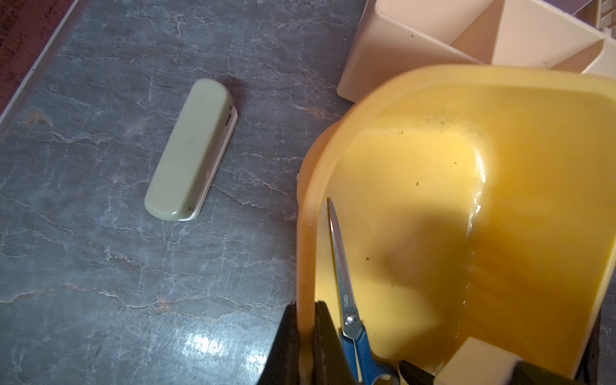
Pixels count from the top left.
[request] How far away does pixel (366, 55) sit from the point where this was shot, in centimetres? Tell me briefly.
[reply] Pixel (366, 55) sits 16.0 centimetres from the camera.
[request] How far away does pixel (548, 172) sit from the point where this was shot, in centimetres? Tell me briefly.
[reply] Pixel (548, 172) sits 12.6 centimetres from the camera.
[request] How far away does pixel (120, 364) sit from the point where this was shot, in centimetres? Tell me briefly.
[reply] Pixel (120, 364) sits 16.7 centimetres from the camera.
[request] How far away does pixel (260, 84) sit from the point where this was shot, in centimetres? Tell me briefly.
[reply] Pixel (260, 84) sits 21.3 centimetres from the camera.
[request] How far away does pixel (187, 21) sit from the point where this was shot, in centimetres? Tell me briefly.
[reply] Pixel (187, 21) sits 21.1 centimetres from the camera.
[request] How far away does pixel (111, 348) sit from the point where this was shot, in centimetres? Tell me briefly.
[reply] Pixel (111, 348) sits 16.7 centimetres from the camera.
